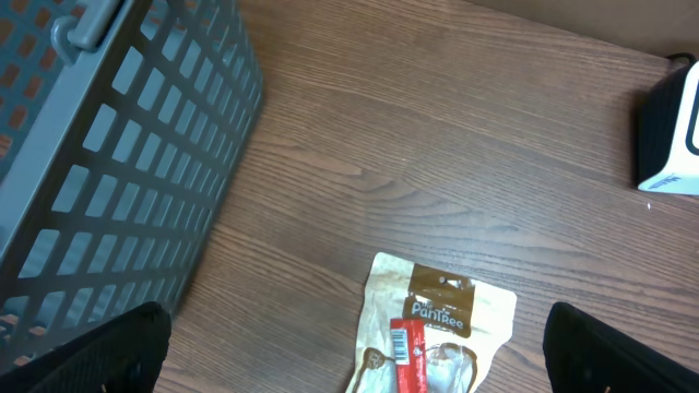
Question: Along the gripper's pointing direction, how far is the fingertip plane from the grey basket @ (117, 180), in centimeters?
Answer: Looks like 12.7 centimeters.

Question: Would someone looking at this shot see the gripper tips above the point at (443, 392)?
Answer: Yes.

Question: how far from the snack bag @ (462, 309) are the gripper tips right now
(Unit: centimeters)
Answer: 30.8 centimeters in a straight line.

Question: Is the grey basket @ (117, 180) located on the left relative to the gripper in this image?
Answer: Yes.

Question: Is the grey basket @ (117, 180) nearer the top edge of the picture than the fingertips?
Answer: Yes.

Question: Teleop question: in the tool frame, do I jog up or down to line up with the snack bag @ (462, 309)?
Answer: It's down in the gripper's frame.

